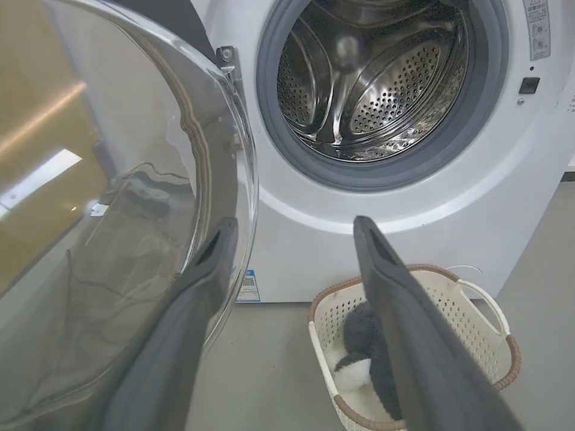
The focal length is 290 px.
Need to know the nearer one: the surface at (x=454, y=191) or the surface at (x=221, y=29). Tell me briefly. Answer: The surface at (x=221, y=29), by the look of it.
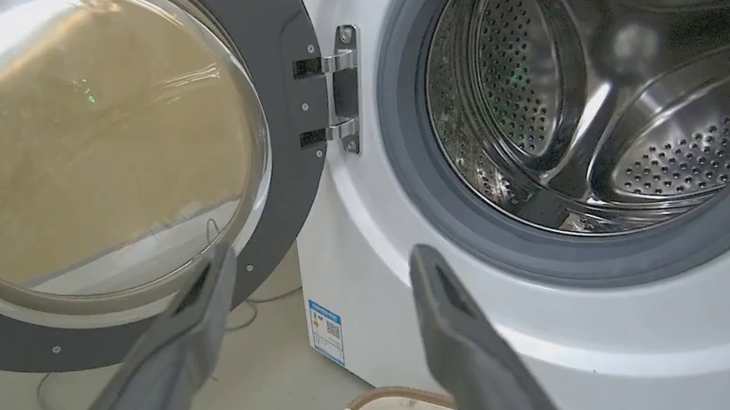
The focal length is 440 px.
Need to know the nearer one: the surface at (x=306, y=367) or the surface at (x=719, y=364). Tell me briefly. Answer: The surface at (x=719, y=364), by the look of it.
